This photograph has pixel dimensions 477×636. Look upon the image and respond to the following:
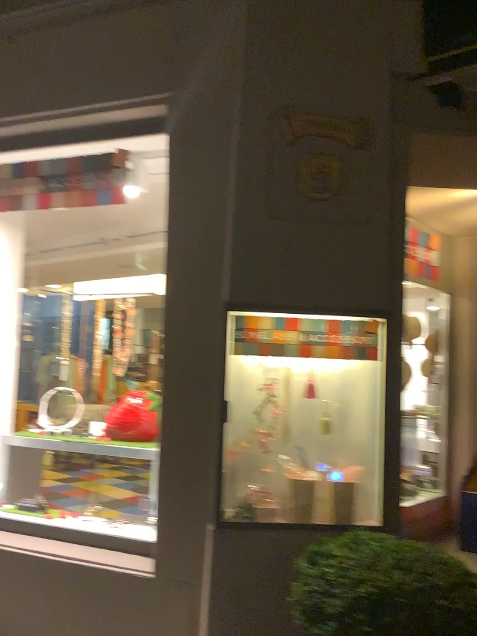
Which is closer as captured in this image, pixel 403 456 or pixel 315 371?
pixel 315 371

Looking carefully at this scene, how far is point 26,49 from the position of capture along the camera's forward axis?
351 centimetres

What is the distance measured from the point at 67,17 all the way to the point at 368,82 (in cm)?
169

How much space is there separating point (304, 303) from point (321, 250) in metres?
0.26

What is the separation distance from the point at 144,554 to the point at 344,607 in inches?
49.2

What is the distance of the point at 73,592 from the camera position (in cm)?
315

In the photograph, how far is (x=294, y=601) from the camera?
233cm

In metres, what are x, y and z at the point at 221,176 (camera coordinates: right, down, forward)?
(-0.08, -0.67, 2.98)

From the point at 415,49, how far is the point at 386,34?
158mm

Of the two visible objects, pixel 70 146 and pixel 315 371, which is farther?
pixel 70 146

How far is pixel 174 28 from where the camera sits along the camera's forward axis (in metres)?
3.12

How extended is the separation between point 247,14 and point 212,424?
75.9 inches

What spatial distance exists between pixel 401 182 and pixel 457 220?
183cm

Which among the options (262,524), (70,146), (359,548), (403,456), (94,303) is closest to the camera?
(359,548)

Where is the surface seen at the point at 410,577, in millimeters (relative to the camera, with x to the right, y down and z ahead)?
(590, 894, 2166)

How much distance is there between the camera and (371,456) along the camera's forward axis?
2895 mm

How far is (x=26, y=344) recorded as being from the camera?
449cm

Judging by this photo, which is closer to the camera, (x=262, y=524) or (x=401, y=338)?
(x=262, y=524)

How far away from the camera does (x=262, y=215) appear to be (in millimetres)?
2833

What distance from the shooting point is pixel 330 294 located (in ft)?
9.24

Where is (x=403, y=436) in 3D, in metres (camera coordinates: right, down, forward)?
(0.83, 0.59, 3.14)

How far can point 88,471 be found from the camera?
4.00 m

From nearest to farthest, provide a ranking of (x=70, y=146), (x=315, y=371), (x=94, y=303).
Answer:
(x=315, y=371)
(x=70, y=146)
(x=94, y=303)
